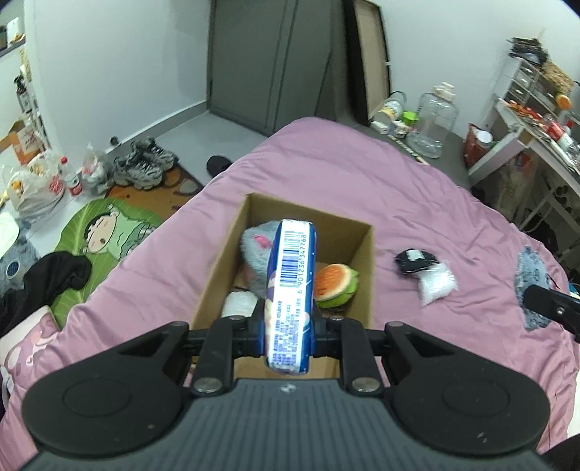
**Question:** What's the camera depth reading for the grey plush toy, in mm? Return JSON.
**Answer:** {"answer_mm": 294}

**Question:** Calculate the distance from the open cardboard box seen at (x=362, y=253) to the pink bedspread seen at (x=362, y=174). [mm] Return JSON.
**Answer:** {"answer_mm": 254}

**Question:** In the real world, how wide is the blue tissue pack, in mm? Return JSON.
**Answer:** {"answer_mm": 20}

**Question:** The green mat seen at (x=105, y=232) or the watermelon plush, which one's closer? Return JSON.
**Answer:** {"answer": "watermelon plush"}

